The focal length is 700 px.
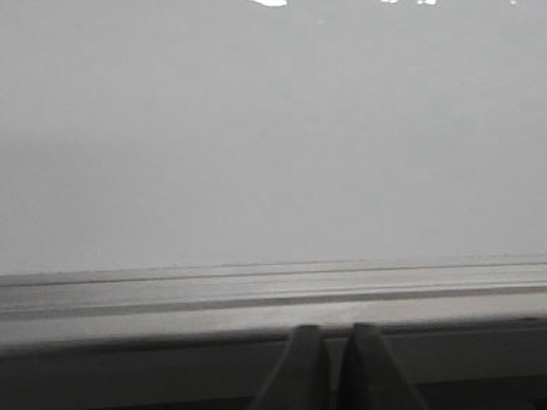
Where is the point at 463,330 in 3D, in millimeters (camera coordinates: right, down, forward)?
(51, 34, 187)

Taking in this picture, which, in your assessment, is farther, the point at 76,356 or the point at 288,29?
the point at 288,29

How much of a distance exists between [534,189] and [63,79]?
0.131m

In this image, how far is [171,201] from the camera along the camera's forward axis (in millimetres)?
186

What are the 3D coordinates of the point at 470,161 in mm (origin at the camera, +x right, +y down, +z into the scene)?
(55, -12, 195)

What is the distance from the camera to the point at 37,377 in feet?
0.570

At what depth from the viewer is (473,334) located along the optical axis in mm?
186

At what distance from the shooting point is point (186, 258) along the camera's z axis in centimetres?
18.5

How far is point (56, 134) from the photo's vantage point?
7.28 inches

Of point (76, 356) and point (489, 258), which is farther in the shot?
point (489, 258)

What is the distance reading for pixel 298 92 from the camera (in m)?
0.192

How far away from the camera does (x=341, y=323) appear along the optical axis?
0.596 feet

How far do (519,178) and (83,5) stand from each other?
0.127 m

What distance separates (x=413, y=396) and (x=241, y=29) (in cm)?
12.8

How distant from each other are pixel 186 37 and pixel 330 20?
39 millimetres

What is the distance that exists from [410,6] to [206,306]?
3.95 inches

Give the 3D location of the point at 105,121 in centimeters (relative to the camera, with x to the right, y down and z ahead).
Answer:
(-4.3, -2.2, 18.6)

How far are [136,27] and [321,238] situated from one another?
0.074m

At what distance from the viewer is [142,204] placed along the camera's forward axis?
185mm

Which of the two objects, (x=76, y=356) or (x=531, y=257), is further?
(x=531, y=257)

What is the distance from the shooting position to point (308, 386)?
0.092m
